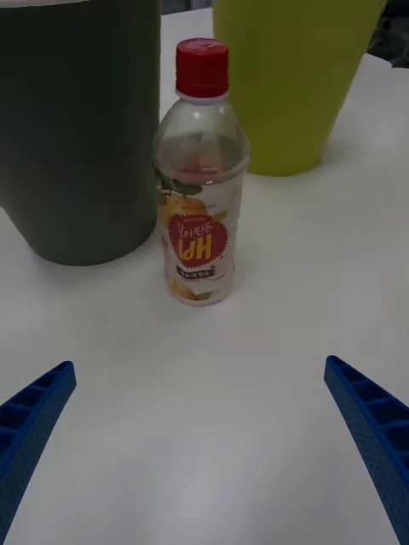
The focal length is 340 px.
Is the red cap's width under 1.4 centimeters? Write 1 for yes and 0 for no. Answer: 0
distance from camera to the red cap? Answer: Around 18.3 centimeters.
